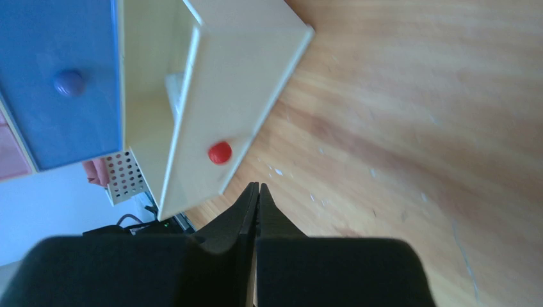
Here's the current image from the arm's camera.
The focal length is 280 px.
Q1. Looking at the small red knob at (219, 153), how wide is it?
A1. 0.8 in or so.

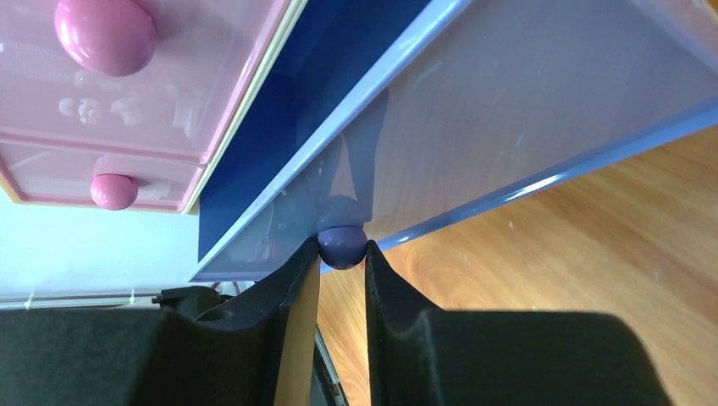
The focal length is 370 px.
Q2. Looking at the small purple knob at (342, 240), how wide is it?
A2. 0.7 in or so.

